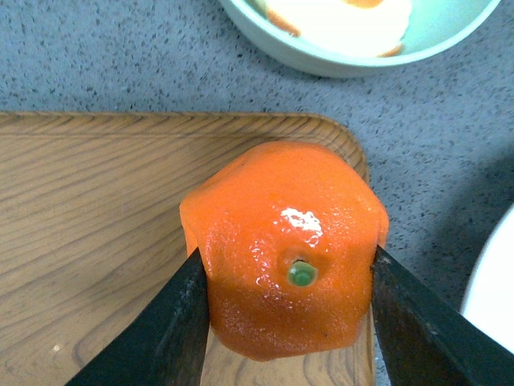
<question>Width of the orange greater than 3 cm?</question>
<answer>Yes</answer>
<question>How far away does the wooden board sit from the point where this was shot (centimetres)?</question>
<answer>About 14.7 cm</answer>
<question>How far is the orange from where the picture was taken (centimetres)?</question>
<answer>About 8.4 cm</answer>
